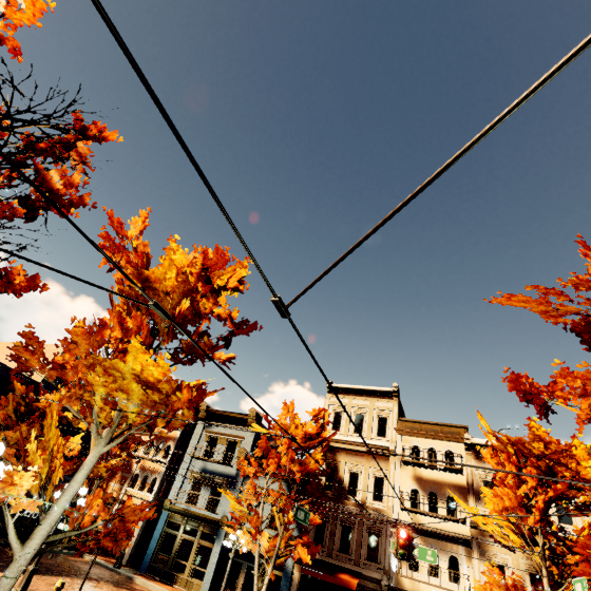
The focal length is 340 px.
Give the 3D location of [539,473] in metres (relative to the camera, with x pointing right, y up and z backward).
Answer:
(9.87, -7.20, -14.16)

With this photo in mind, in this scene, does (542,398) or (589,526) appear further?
(589,526)

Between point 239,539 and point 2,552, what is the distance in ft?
39.3

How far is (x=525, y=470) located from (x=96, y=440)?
618 inches

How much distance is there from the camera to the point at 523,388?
770 centimetres

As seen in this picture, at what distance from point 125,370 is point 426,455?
20652 millimetres

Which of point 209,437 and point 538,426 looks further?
point 209,437

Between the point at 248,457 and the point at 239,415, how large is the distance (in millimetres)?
4574

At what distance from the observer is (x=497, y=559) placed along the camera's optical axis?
1763 centimetres

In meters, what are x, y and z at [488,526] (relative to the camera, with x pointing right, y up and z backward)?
(8.63, -10.37, -15.72)

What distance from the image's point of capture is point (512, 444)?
48.9 feet

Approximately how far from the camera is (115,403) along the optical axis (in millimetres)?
7671

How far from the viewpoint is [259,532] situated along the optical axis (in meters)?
18.1

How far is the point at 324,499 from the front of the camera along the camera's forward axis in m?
20.7

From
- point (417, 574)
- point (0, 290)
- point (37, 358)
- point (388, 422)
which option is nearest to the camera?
point (0, 290)

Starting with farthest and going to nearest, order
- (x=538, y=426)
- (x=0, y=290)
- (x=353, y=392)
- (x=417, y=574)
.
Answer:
(x=353, y=392), (x=417, y=574), (x=538, y=426), (x=0, y=290)

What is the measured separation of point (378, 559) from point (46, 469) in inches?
749

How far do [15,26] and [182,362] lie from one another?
279 inches

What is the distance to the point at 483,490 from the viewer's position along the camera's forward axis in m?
17.7

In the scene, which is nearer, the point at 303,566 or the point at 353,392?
the point at 303,566

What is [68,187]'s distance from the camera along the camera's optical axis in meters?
5.92

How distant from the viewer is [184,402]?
23.8 ft

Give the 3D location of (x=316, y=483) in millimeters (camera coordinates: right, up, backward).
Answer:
(1216, -11568, -21109)
